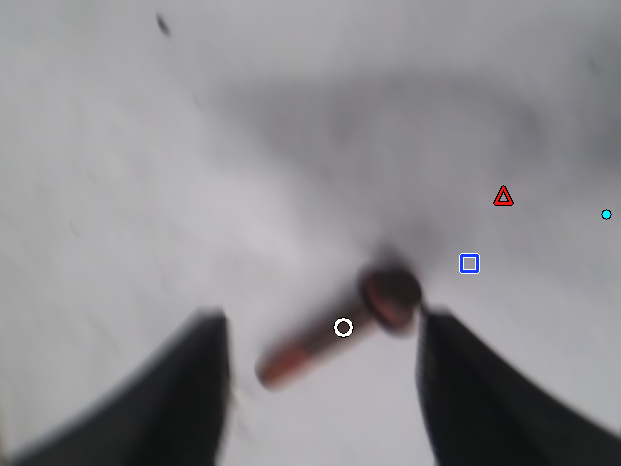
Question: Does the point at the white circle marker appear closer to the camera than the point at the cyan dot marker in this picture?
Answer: No.

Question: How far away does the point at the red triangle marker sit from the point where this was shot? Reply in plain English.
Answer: It's about 13.5cm away.

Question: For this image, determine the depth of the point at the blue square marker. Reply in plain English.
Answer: That's 14.7cm.

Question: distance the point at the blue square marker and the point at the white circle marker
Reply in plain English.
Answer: 4.5cm or so.

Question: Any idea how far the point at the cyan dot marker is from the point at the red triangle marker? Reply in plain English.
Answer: Roughly 2.4cm in a straight line.

